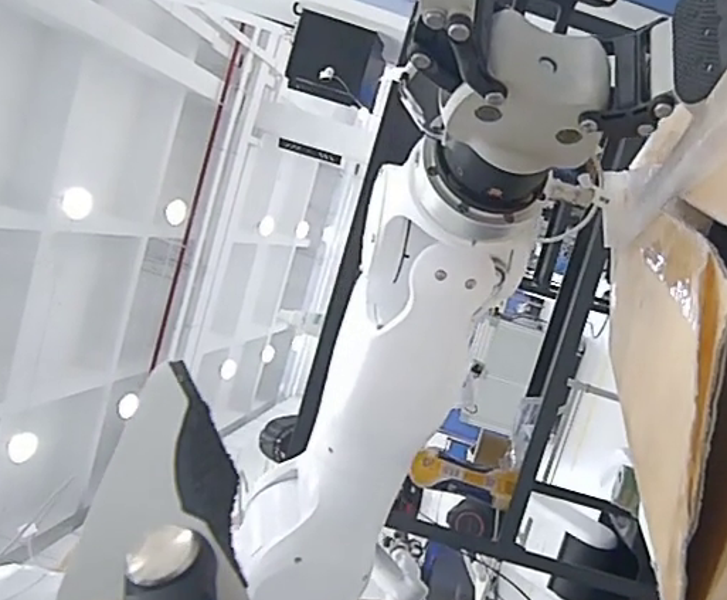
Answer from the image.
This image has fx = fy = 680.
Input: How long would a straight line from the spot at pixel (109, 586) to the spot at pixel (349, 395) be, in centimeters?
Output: Around 35.8 cm.
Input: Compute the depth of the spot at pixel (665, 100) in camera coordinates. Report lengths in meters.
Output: Around 0.261 m.
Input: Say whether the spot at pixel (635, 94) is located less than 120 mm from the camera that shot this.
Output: No.
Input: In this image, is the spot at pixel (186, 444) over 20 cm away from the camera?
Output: No.
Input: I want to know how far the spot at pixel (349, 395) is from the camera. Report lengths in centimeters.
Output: Around 44.6 cm.
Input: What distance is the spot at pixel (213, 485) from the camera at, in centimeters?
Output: Around 10.4 cm.
